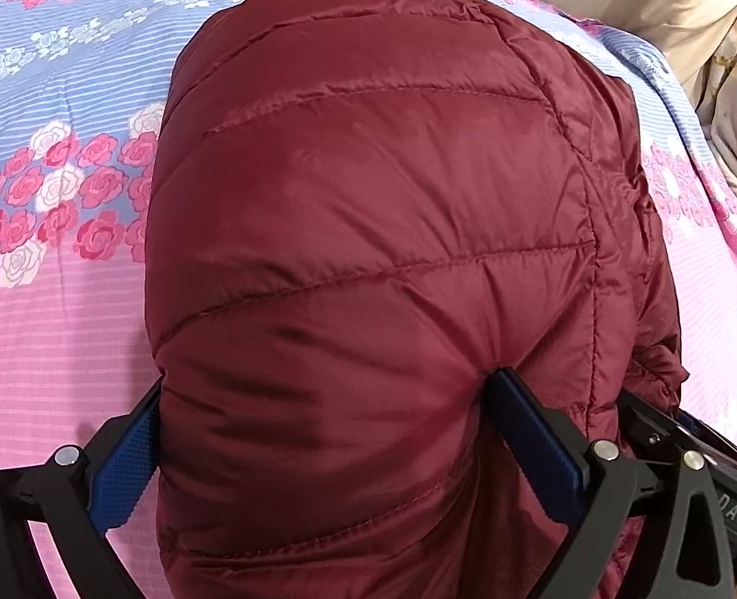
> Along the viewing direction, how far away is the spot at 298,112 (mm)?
The camera is 88 millimeters from the spot at 298,112.
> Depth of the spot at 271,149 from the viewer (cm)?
The depth is 8.5 centimeters.
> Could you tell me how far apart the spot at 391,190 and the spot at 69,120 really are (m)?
0.256 meters
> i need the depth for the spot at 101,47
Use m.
Close to 0.193 meters.
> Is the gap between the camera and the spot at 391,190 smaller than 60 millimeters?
No.
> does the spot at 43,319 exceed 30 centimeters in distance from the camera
No.
